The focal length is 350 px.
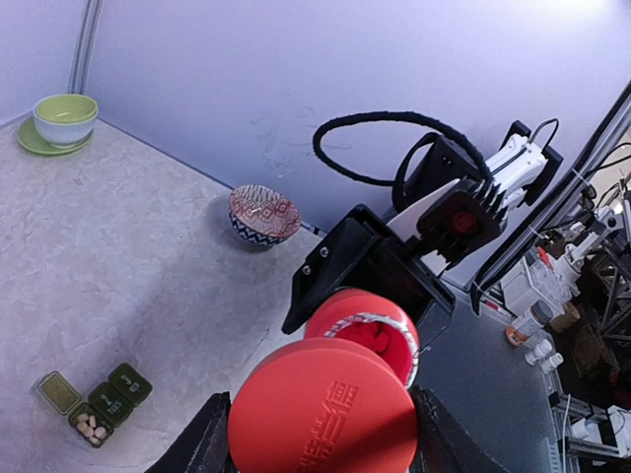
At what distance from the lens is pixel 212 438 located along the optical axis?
7.4 centimetres

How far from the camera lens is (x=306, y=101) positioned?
58.8 centimetres

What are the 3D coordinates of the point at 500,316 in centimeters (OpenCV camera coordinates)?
(42.2, 18.3, 71.1)

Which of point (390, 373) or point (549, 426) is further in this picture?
point (549, 426)

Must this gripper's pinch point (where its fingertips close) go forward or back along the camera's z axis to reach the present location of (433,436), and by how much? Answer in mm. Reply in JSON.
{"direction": "back", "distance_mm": 23}

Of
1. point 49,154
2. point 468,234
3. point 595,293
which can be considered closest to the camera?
point 468,234

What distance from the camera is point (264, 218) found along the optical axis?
56.2cm

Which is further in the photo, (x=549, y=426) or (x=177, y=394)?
(x=549, y=426)

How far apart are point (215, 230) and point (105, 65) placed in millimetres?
485

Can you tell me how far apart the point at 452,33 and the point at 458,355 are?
54.8cm

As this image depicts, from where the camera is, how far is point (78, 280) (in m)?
0.350

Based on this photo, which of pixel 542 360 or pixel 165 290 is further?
pixel 542 360

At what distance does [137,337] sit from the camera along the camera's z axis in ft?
1.126

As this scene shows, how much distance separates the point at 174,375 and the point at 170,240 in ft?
0.669

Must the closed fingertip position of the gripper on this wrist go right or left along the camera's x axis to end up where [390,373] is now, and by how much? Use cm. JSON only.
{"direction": "right", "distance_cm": 1.8}

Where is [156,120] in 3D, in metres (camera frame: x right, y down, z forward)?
(-0.342, -0.248, 0.662)

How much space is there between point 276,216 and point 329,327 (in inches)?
17.59

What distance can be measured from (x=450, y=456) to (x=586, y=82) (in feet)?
2.213

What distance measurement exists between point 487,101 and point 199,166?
57.8 cm

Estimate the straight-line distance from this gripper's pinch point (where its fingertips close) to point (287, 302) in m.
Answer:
0.396

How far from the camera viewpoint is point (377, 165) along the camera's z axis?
0.629m

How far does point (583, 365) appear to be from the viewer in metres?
2.217

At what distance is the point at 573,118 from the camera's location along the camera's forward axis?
1.604ft

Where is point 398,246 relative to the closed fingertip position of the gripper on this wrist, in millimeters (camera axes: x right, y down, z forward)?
(53, -44, 131)

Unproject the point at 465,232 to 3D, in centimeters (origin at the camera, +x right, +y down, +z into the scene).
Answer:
(8.1, -0.3, 17.8)

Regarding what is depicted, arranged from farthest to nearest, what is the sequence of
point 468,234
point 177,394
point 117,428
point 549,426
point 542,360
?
point 542,360
point 549,426
point 177,394
point 117,428
point 468,234

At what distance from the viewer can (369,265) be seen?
0.729 ft
